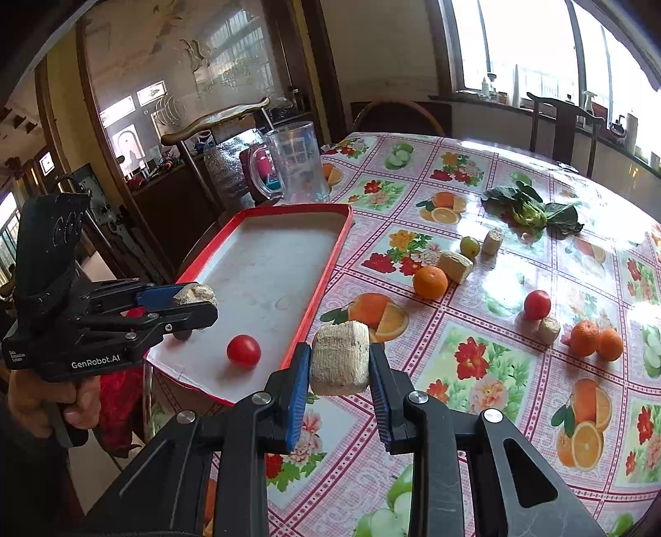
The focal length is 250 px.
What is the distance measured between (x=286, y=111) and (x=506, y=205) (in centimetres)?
143.6

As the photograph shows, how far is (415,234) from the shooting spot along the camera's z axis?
0.33 metres

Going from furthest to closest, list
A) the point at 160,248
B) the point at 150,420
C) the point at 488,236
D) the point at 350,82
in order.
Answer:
the point at 350,82, the point at 160,248, the point at 488,236, the point at 150,420

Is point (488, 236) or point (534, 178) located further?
point (534, 178)

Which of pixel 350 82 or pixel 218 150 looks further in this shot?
pixel 350 82

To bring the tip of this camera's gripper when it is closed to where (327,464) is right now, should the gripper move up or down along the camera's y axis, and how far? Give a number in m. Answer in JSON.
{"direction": "down", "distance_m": 0.099}

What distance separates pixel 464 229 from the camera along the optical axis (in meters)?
0.32

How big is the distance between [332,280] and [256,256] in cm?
13.0

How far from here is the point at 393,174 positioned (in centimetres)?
44.2

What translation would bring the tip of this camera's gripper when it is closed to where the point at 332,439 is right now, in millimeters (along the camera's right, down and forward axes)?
(-4, 83, 41)

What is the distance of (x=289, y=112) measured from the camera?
4.198ft

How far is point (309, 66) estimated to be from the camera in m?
1.21

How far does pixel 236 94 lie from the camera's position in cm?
117.4

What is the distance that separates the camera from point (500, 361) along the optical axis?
18.5cm

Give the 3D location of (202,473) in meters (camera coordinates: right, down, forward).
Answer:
(-0.038, 0.054, 0.050)

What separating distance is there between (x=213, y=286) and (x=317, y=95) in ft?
5.69

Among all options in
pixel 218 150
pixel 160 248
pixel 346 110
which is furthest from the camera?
pixel 346 110

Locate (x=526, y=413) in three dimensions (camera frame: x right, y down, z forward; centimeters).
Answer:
(15.7, 10.6, 14.5)

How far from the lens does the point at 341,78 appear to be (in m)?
1.41

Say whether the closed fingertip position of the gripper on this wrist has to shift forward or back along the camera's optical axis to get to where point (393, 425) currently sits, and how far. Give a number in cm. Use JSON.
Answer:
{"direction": "back", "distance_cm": 6.2}

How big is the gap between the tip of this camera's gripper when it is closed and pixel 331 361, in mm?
25

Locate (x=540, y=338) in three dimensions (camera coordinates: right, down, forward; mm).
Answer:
(201, 53, 187)

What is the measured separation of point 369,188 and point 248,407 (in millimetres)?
438

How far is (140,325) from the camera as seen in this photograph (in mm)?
118

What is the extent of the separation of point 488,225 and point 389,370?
0.32 metres

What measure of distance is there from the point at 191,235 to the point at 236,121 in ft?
2.23
